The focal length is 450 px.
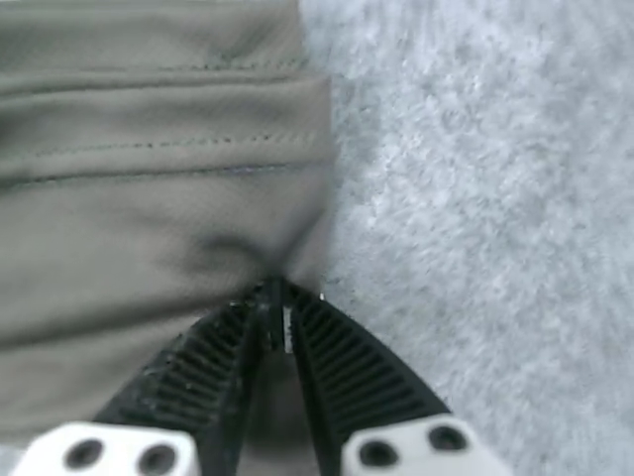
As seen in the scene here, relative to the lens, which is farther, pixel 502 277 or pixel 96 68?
pixel 502 277

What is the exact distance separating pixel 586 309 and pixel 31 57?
0.552 feet

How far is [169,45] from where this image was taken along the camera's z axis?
0.339ft

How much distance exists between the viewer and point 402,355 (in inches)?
5.52

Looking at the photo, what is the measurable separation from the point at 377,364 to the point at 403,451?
0.025 meters

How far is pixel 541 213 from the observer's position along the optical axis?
129 mm

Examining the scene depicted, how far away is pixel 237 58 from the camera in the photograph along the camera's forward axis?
105 mm

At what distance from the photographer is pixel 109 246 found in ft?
0.380

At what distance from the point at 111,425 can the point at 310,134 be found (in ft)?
0.245

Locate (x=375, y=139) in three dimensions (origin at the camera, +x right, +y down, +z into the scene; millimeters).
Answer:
(17, -24, 117)

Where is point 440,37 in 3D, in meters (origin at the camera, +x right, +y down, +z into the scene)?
(0.032, -0.048, 0.111)

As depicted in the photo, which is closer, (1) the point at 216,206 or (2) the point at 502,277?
(1) the point at 216,206

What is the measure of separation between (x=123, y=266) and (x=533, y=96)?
4.52 inches

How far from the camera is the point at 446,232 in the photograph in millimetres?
127

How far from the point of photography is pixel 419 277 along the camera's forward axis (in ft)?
0.431

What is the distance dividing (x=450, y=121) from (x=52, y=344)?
0.122 metres

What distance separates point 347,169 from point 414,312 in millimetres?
49

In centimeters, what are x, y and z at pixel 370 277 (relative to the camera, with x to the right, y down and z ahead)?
(1.7, 1.3, 13.0)

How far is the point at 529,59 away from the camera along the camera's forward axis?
114 mm

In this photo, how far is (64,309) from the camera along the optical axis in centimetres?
11.9
